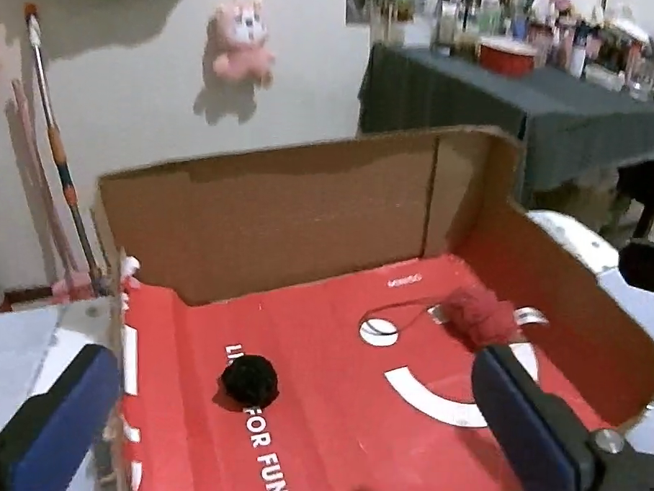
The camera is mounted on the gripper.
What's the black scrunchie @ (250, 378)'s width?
4.0 cm
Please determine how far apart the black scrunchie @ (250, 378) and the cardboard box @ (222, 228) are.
12.6 cm
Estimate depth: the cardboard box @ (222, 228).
35.5 cm
